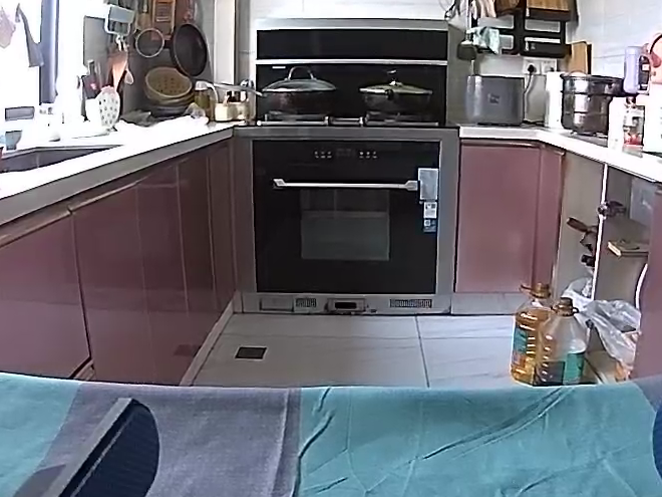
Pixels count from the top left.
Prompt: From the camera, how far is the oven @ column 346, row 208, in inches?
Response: 93.4 in

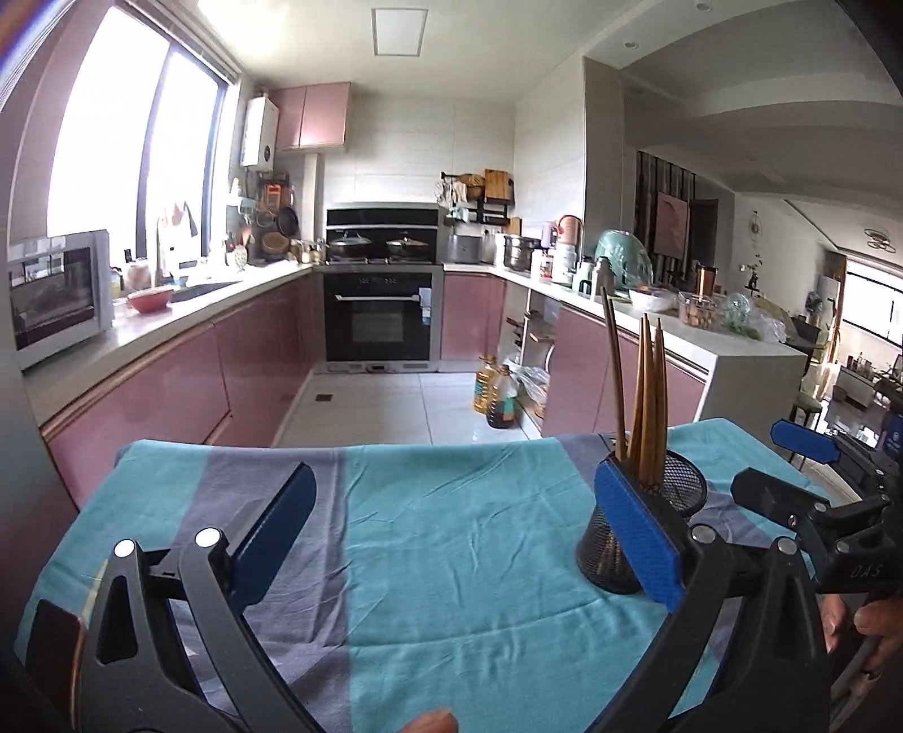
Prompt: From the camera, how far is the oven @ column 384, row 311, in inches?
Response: 88.2 in

